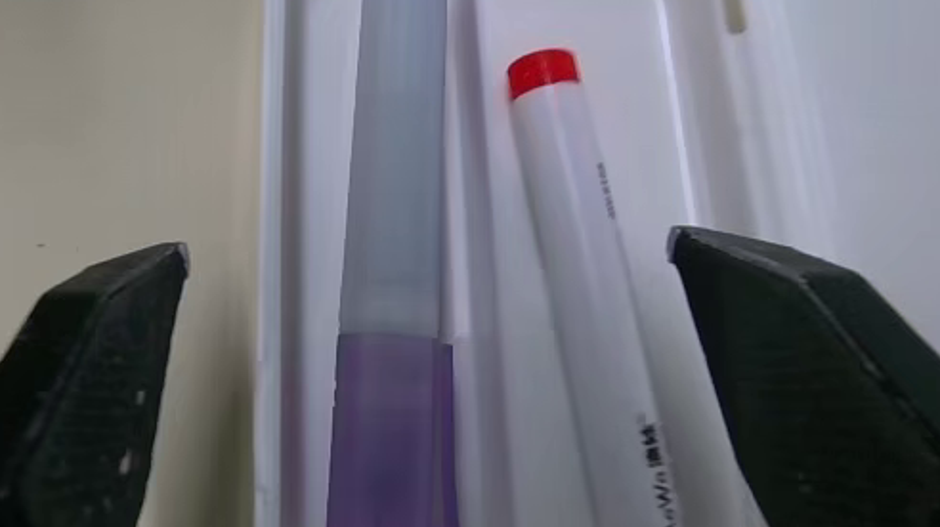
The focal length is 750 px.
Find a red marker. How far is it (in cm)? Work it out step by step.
Pixel: (591, 350)
Edge pixels: (562, 355), (639, 339)
Size in the image = √((639 - 562)² + (355 - 339)²) = 79 px
Real size ≈ 1.4 cm
Depth = focal length × real size / size in the image = 750 × 1.4 / 79 = 13.3 cm
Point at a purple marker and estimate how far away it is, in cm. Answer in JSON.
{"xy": [402, 233], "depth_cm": 12.4}
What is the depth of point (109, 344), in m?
0.075
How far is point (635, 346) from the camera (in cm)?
13.4
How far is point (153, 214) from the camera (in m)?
0.136
